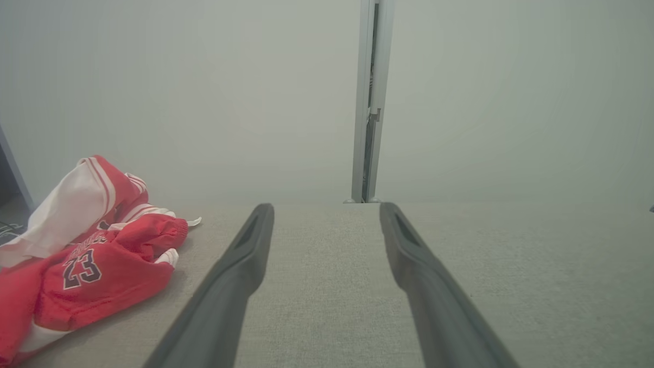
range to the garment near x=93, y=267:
0.222 meters
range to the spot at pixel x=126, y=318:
0.247 meters
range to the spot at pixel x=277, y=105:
0.655 meters
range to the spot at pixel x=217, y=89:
0.634 meters
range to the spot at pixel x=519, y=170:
0.743 meters
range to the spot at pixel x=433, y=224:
0.403 meters
